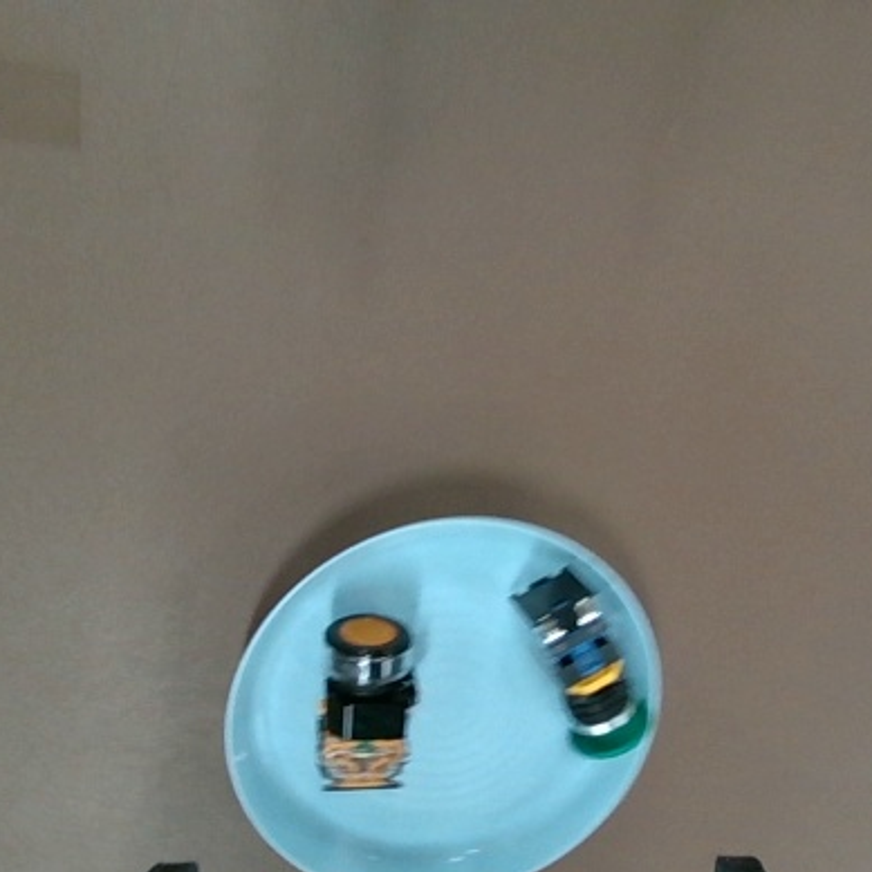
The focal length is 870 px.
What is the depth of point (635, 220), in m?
0.333
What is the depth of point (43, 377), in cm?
30.1
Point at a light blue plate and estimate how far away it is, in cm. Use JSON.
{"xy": [498, 796], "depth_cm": 40.9}
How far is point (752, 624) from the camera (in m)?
0.412
